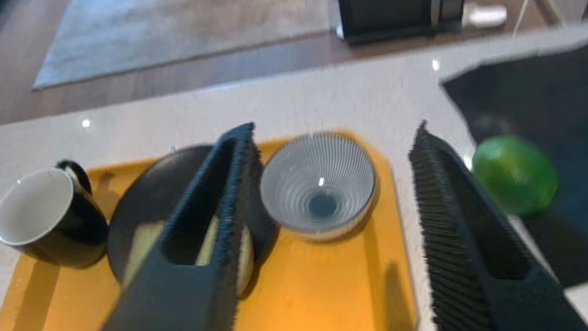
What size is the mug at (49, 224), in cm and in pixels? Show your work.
Real span ≈ 10.5 cm
Endpoints: (28, 176), (68, 266)
Span in the image = √((68 − 28)² + (266 − 176)²) = 98 px
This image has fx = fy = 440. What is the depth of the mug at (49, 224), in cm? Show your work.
Depth = focal length × real span / span in the image = 440 × 10.5 / 98 = 47.1 cm
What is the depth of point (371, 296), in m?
0.412
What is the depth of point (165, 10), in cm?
224.7
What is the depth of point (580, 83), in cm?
50.7
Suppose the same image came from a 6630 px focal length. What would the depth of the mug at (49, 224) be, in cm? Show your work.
Depth = focal length × real span / span in the image = 6630 × 10.5 / 98 = 710.4 cm
